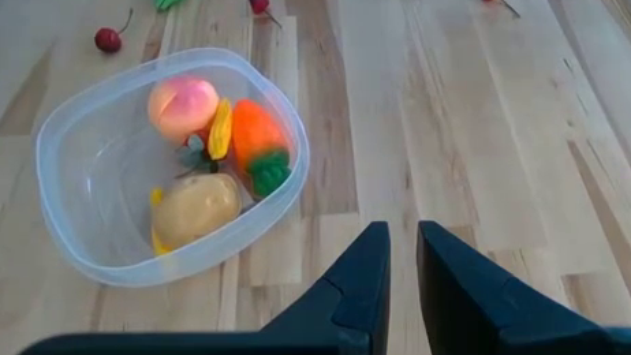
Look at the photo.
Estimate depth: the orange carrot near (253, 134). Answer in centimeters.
33.1 centimeters

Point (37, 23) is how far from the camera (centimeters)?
47.7 centimeters

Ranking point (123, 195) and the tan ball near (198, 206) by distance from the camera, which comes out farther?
Point (123, 195)

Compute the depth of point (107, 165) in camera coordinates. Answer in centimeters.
36.5 centimeters

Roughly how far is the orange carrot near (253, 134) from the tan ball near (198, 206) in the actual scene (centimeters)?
6.9 centimeters

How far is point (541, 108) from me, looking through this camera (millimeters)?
369 millimeters

